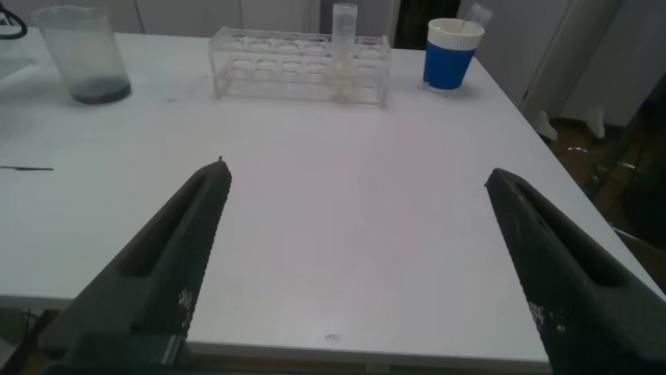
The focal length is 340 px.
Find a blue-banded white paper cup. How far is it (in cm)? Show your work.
Location: (454, 35)
Edge pixels: (427, 53), (471, 58)
Size in the image = √((471 − 427)² + (58 − 53)²) = 44 px
Actual size ≈ 6.2 cm
Distance = focal length × actual size ÷ size in the image = 340 × 6.2 ÷ 44 = 47.9 cm
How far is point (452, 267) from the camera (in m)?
0.273
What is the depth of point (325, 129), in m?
0.423
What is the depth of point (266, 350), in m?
0.221
